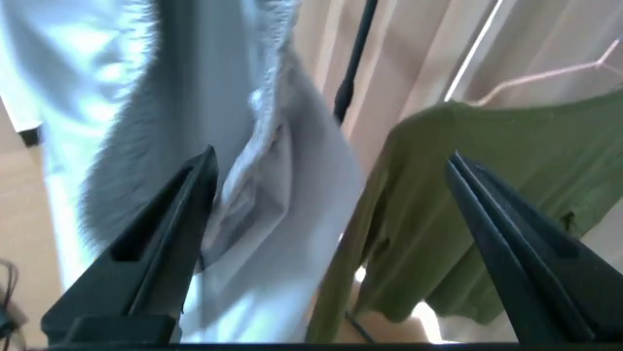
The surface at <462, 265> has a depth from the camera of 61.7 cm.
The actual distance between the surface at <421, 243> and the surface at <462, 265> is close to 10.7 cm.
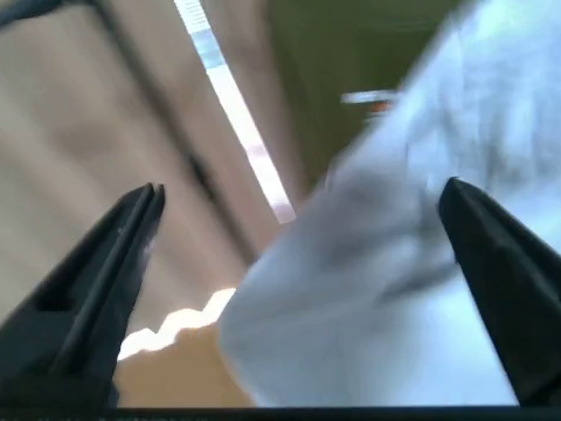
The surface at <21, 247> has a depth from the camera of 89.2 cm.
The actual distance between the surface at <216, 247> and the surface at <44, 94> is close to 55.3 cm.
